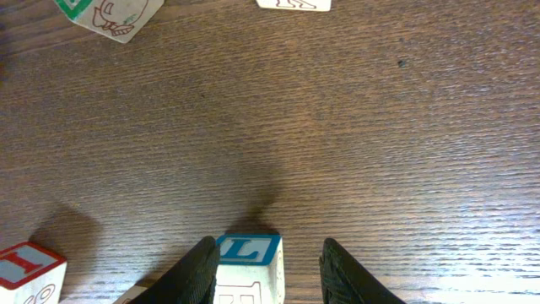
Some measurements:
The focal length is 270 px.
Given the red-faced cube at (32,267) and the blue-faced cube at (250,275), the closer one to the gripper is the blue-faced cube.
